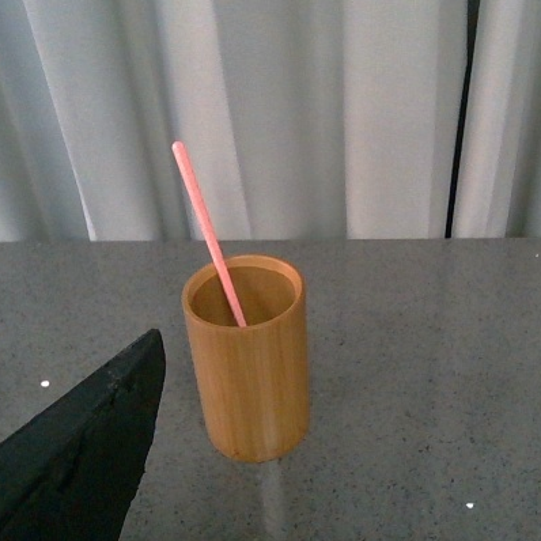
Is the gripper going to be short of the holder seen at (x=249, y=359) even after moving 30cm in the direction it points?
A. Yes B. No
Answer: B. No
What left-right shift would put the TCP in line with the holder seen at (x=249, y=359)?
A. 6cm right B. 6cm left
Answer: B. 6cm left
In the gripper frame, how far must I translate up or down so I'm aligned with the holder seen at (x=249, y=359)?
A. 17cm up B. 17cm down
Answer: B. 17cm down
